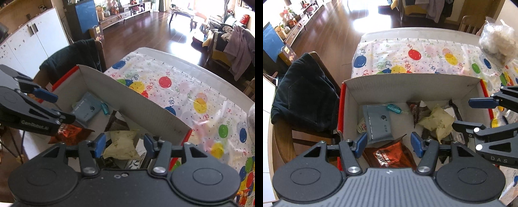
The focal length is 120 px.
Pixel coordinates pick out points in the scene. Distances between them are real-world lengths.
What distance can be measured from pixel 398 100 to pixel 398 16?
2115 mm

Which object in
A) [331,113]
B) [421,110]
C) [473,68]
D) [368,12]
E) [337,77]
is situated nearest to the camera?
[421,110]

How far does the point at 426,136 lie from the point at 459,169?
0.647ft

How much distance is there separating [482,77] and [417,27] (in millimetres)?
322

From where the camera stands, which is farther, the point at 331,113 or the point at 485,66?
the point at 331,113

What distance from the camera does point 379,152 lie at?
0.210 m

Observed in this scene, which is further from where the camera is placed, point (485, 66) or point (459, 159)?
point (485, 66)

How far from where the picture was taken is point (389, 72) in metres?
0.325

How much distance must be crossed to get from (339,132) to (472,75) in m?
0.409

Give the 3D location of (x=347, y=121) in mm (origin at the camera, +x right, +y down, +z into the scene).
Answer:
(-71, 26, 193)

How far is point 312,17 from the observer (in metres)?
2.081

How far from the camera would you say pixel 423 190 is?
0.040m

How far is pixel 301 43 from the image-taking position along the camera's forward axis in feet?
5.299

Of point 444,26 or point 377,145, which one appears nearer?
point 377,145

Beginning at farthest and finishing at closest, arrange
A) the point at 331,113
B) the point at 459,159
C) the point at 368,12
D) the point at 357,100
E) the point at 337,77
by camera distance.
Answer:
the point at 368,12
the point at 337,77
the point at 331,113
the point at 357,100
the point at 459,159

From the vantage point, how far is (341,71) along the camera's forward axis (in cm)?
128.5

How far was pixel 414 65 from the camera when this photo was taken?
1.090ft

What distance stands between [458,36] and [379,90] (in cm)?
45.5

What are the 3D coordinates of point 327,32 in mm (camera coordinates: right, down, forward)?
(-1123, -1347, 1658)

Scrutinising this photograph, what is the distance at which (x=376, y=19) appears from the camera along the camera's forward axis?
1.703 metres

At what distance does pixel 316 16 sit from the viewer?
207.5 cm

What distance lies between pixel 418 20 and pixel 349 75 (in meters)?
1.386

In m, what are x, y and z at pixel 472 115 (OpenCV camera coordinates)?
(0.195, 0.022, 0.231)
